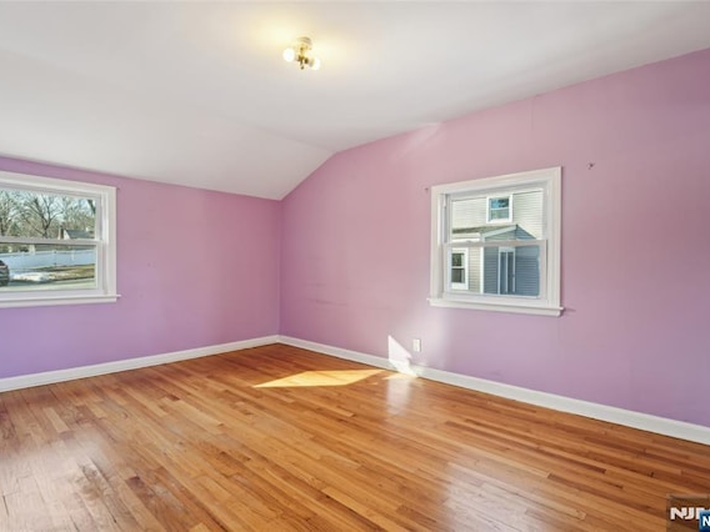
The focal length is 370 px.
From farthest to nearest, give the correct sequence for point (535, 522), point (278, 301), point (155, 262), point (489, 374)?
1. point (278, 301)
2. point (155, 262)
3. point (489, 374)
4. point (535, 522)

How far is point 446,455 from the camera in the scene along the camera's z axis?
2.38 meters

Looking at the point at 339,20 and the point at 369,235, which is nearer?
the point at 339,20

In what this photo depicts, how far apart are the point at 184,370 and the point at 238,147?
8.63 ft

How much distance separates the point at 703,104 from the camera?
259 cm

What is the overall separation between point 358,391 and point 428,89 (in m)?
2.78

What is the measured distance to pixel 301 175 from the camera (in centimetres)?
518

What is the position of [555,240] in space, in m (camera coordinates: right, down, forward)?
(1.69, -0.22, 3.15)

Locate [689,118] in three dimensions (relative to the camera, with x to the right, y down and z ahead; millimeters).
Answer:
(2329, -1035, 2629)

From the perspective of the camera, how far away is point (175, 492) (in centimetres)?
194

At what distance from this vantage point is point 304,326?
5.28 metres

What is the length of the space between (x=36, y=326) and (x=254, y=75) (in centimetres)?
322

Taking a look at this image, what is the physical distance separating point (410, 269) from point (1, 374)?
411 centimetres

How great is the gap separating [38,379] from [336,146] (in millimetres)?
4054

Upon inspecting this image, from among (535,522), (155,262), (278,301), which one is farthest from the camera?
(278,301)

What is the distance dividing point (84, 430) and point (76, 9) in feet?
8.97

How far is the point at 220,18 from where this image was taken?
216cm

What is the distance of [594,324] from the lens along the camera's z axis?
298 cm

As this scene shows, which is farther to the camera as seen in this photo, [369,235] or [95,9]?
[369,235]

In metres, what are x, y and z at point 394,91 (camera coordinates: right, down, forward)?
(0.33, -1.49, 3.15)

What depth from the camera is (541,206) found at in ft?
10.8

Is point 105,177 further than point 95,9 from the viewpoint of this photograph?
Yes

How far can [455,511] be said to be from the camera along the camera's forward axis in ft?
6.03
